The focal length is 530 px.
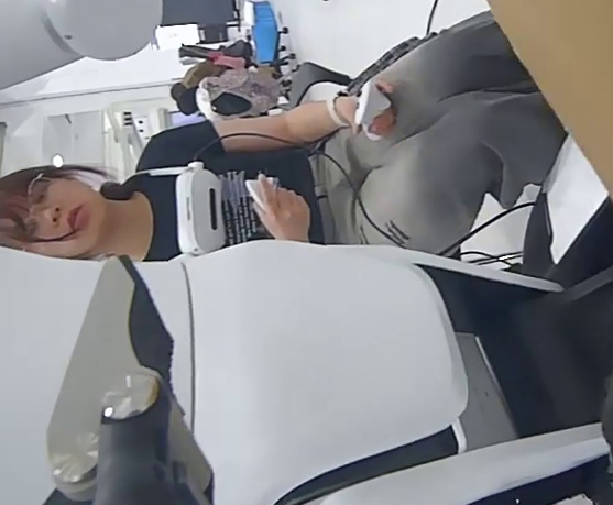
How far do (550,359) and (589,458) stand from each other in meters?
0.145

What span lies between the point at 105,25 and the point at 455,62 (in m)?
0.470

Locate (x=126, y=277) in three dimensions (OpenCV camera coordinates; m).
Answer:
(-0.037, 0.005, 0.117)

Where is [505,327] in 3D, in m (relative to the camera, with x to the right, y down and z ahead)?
(0.263, 0.106, 0.686)

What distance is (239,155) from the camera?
1040mm

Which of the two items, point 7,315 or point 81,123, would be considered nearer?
point 7,315

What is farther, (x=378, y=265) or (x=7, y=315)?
(x=378, y=265)

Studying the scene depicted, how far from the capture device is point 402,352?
0.368 m

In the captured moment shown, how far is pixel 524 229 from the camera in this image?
3.208ft

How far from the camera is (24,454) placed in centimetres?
30.8

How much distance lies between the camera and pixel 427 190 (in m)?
0.811

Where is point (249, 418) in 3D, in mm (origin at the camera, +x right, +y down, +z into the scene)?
(-36, 103, 339)

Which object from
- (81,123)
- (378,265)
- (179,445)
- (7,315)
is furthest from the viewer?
(81,123)

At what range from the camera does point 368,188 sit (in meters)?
0.912

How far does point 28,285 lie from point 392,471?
0.270m

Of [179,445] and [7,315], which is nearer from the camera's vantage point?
[179,445]

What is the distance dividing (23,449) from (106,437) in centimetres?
26.4

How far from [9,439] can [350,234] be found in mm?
700

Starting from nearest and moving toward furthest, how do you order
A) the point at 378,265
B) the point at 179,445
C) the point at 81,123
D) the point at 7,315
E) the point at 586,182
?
the point at 179,445, the point at 7,315, the point at 378,265, the point at 586,182, the point at 81,123

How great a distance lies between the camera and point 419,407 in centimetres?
36.3

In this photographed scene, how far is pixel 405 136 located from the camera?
0.852 m

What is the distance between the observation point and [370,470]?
1.225 feet

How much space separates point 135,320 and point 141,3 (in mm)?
507
